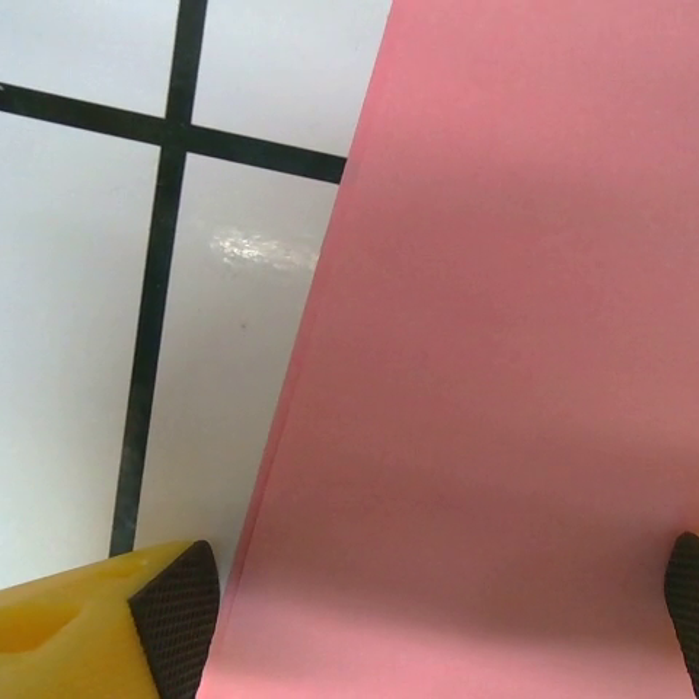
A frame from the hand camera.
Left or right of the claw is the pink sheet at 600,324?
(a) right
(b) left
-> a
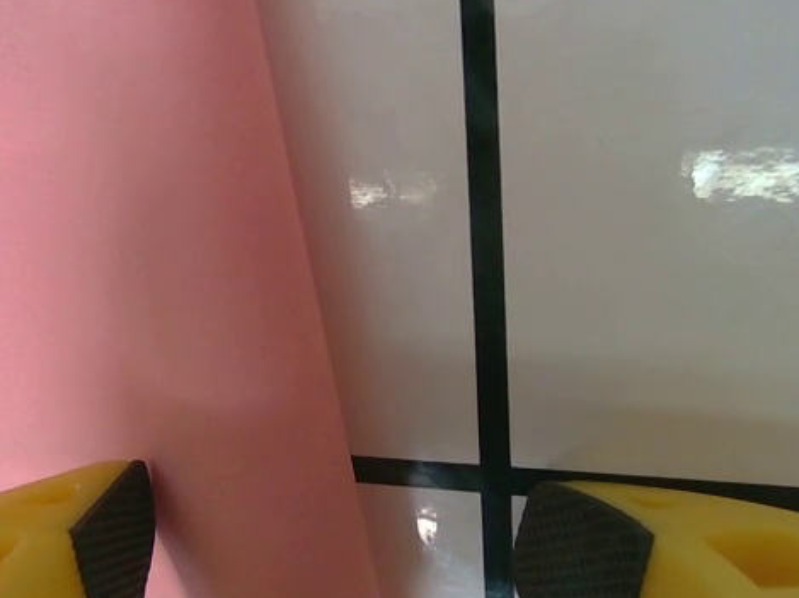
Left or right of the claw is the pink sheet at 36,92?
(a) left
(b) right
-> a
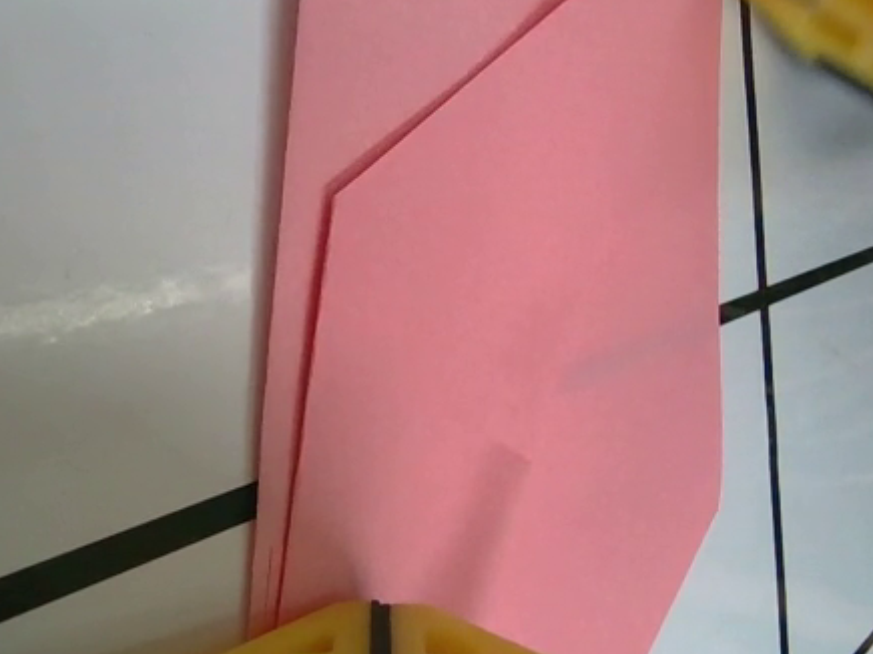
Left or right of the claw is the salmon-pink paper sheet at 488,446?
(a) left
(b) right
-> b
